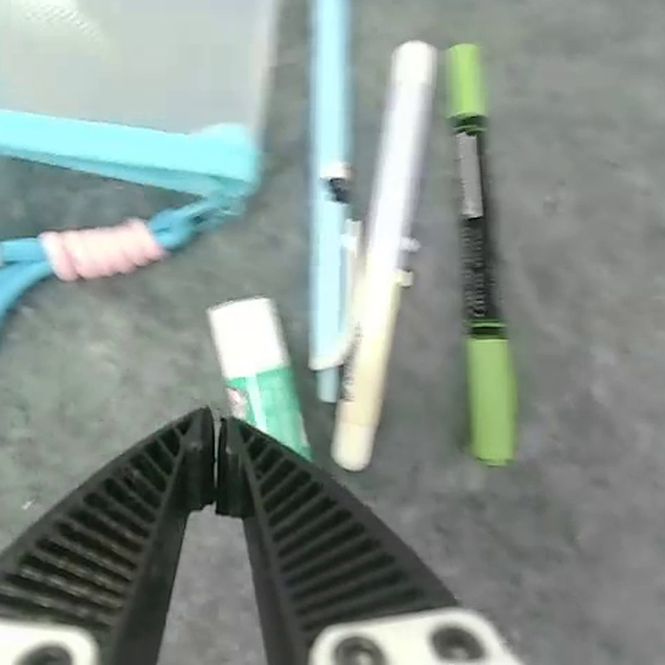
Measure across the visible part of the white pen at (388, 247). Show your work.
True span ≈ 14.4 cm
Endpoints: (353, 470), (422, 42)
Span in the image = √((422 - 353)² + (470 - 42)²) = 434 px
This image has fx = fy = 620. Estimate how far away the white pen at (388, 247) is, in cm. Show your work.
Distance = focal length · true span / span in the image = 620 · 14.4 / 434 = 20.6 cm
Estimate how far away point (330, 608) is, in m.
0.082
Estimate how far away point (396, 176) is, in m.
0.206
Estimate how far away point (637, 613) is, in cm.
21.1
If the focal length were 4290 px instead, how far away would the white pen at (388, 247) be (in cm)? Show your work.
Distance = focal length · true span / span in the image = 4290 · 14.4 / 434 = 142.3 cm
